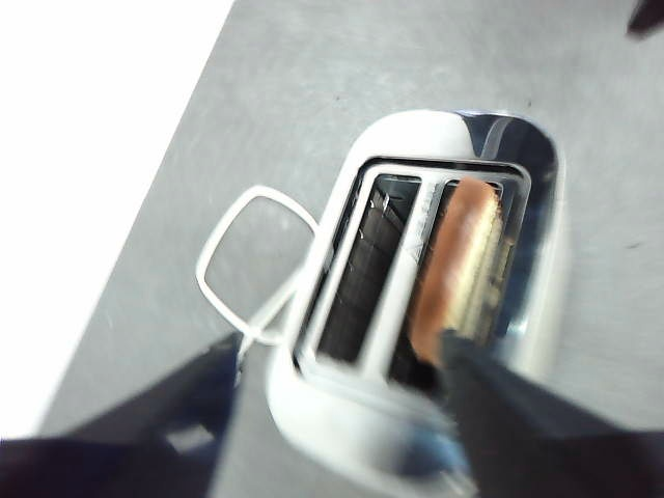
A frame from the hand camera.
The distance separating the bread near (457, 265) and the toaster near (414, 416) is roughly 17.2 cm.
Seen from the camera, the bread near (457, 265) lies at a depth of 24.8 cm.
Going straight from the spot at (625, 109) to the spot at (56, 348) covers 75.9 cm.
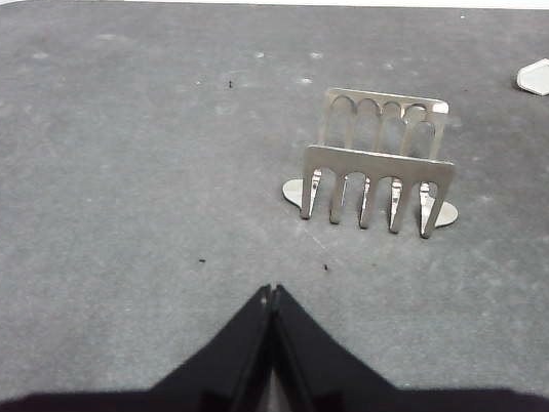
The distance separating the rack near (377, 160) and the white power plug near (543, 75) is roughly 29.0 cm.
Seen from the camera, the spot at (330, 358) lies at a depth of 9.0 cm.
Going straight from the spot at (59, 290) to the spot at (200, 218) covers 9.1 cm.
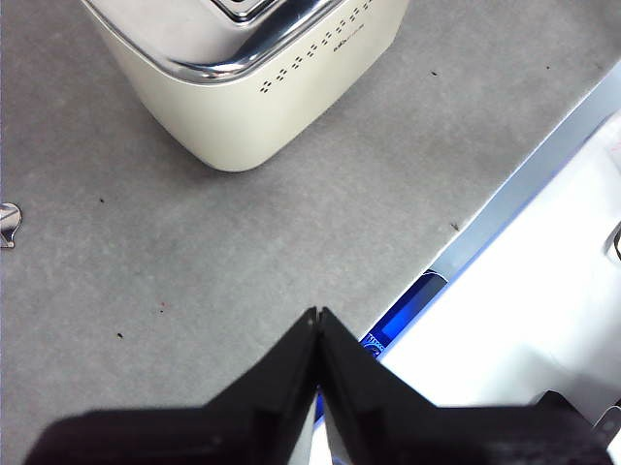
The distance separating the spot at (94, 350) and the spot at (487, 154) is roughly 40.8 cm.
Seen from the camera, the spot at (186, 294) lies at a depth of 39.2 cm.
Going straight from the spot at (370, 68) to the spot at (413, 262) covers 20.4 cm.
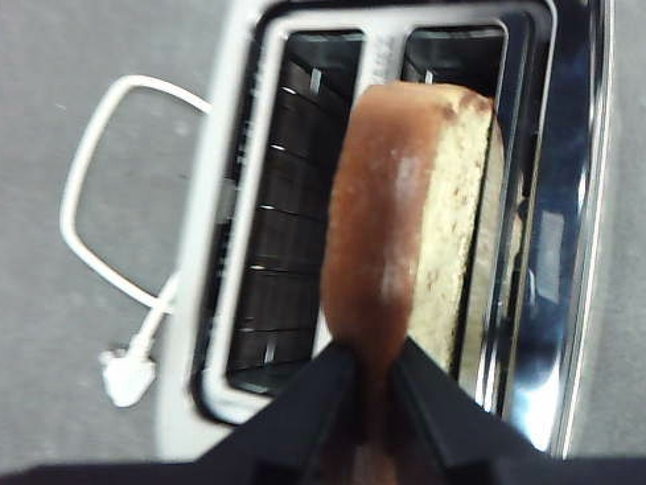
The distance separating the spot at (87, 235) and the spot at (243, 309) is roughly 33.7 cm.
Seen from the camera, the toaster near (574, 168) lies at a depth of 17.6 cm.
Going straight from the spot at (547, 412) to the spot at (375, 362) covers 9.7 cm.
